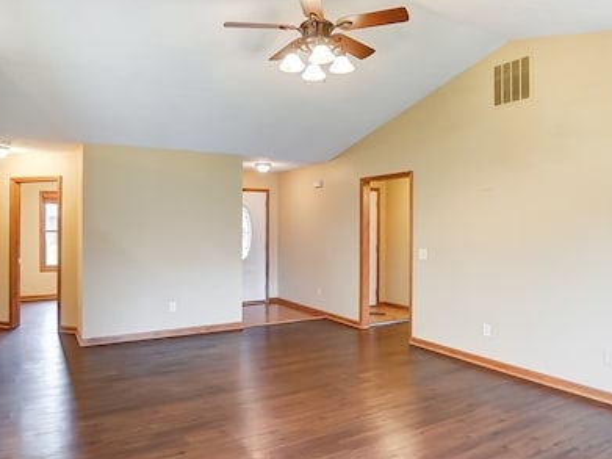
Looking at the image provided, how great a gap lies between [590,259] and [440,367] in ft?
5.68

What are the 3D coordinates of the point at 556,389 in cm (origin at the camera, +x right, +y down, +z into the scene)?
(219, 139, 397)

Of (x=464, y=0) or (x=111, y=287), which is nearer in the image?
(x=464, y=0)

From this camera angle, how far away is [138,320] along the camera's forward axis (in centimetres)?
587

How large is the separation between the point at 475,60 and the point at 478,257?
2001 mm

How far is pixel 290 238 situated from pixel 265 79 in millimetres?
4000

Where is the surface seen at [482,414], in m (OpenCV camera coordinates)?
(1.33, 1.39, 3.44)

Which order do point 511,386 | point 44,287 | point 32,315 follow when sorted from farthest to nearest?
1. point 44,287
2. point 32,315
3. point 511,386

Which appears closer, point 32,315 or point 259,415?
point 259,415

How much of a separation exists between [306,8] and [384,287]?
19.9 ft

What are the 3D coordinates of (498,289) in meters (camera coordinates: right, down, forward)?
(1.91, 0.59, 4.57)

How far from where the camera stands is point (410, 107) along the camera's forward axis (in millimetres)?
5558

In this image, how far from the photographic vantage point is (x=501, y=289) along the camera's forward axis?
4.54 metres

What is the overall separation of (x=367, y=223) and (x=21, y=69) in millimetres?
4264

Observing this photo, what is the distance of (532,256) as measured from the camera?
426cm

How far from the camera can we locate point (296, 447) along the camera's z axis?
9.63 feet

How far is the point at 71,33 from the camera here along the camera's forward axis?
361 cm

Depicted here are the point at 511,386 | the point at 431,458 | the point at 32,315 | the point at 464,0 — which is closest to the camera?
the point at 431,458

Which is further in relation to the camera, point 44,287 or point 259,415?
point 44,287

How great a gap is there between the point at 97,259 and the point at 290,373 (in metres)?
2.78

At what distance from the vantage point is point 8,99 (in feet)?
14.6

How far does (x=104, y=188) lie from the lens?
5692 mm

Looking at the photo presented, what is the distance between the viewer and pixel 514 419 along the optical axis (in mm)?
3346
